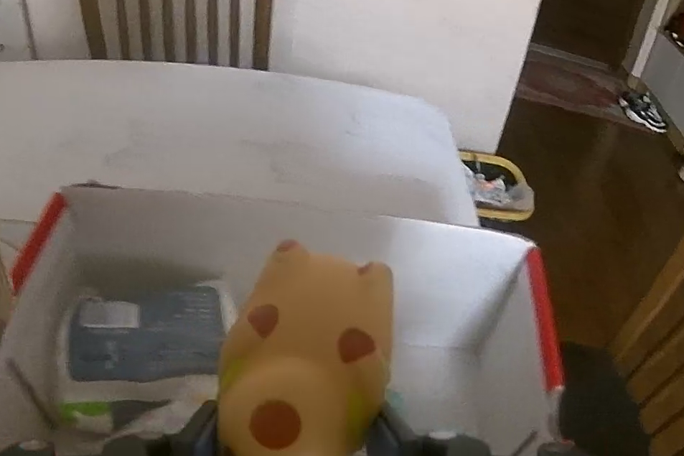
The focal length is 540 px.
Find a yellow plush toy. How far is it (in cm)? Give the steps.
Position in the image: (305, 358)
Edges: (219, 359), (380, 405)
Size in pixels = sqrt((380 - 219)^2 + (405 - 359)^2) = 167 px
Physical size: about 3.8 cm
Distance from the camera = focal length * physical size / size in pixels = 540 * 3.8 / 167 = 12.3 cm
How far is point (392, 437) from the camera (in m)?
0.107
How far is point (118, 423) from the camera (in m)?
0.279
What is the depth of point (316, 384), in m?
0.109
